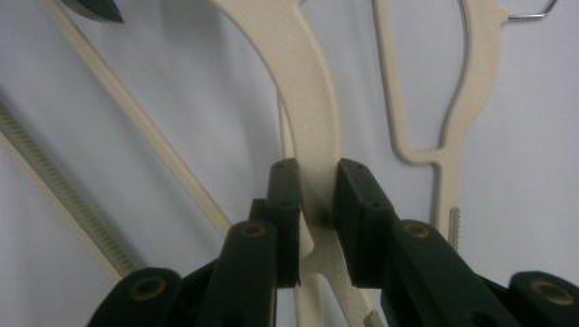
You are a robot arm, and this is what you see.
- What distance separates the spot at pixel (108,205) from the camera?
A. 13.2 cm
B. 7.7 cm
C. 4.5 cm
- A. 13.2 cm
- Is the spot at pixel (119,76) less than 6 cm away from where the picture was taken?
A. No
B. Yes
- A. No
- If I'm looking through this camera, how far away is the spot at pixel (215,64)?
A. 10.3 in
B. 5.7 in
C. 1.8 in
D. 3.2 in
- B. 5.7 in
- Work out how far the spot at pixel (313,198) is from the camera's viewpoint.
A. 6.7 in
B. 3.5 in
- B. 3.5 in
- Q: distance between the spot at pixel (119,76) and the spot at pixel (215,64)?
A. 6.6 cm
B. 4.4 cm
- B. 4.4 cm
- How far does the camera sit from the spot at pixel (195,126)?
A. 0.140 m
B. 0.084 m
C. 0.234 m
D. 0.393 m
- A. 0.140 m
